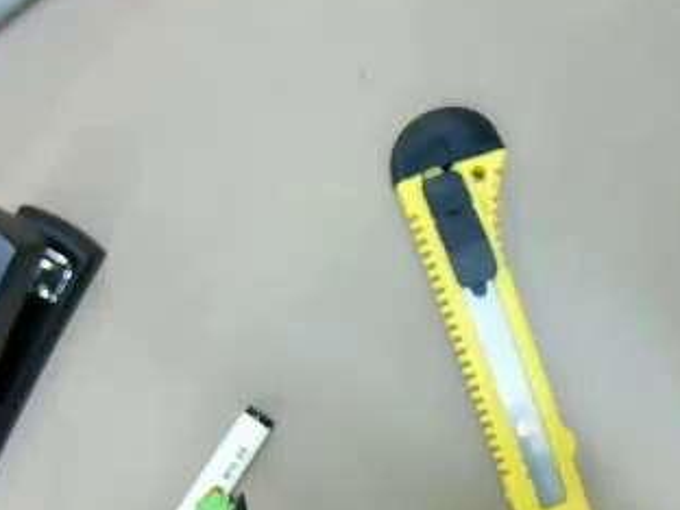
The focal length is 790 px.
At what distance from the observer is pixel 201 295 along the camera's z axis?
0.247m

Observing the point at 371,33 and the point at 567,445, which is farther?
the point at 371,33

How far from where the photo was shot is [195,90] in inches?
10.13

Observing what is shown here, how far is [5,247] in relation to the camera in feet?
0.634

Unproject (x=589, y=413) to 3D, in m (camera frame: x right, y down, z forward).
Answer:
(0.080, 0.051, 0.242)

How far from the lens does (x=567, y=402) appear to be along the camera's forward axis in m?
0.242

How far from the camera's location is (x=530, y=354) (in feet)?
0.769

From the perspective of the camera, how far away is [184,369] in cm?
24.3

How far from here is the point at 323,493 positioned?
238 mm

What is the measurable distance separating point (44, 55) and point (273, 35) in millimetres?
81

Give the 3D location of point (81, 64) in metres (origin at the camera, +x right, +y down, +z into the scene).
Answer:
(-0.090, -0.066, 0.259)

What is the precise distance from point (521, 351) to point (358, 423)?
0.055 metres

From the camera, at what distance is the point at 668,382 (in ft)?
0.798

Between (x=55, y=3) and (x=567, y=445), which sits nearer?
(x=567, y=445)

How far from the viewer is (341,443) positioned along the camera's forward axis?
0.240m

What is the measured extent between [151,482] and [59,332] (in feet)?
0.182

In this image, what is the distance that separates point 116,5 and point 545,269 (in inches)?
6.79

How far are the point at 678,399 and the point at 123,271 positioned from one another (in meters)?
0.187

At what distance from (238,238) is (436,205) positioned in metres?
0.063

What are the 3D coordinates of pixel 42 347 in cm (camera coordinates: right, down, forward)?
(-9.4, 2.8, 23.7)
